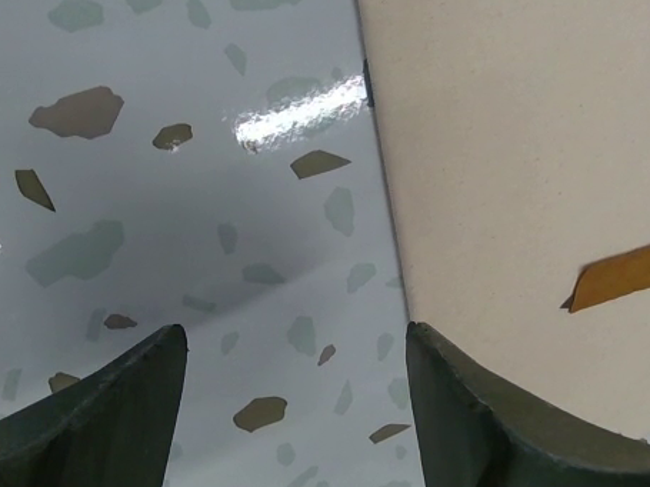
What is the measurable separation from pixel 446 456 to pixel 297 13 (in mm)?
111

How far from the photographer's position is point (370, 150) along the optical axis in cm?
16.7

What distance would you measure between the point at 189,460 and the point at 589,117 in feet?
0.598

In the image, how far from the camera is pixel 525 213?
0.200 metres

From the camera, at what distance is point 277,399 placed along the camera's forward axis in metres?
0.193

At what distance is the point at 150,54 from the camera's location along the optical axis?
0.134 meters

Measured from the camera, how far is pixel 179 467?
18.8 cm

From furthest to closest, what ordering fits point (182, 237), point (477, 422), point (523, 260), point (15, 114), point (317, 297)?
point (523, 260) > point (317, 297) > point (182, 237) > point (15, 114) > point (477, 422)

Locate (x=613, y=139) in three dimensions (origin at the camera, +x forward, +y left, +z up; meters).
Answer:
(0.202, -0.106, 0.038)

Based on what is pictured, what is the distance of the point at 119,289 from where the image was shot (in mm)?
154

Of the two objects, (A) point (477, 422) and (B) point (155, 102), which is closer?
(A) point (477, 422)

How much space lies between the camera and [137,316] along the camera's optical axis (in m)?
0.160

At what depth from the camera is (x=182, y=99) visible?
14.1cm

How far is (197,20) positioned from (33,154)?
51mm

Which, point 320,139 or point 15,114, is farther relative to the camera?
point 320,139

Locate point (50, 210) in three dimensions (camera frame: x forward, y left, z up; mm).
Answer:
(139, 69, 8)

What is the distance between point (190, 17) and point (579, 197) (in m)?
0.153

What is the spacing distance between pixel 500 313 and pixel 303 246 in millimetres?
92

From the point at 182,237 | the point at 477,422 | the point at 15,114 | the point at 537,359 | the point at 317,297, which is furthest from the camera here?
the point at 537,359

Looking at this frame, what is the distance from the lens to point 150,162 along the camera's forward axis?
0.144 meters

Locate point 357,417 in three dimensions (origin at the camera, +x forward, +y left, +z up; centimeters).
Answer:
(21.2, -1.3, -6.6)

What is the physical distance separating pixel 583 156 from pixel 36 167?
17.7 cm
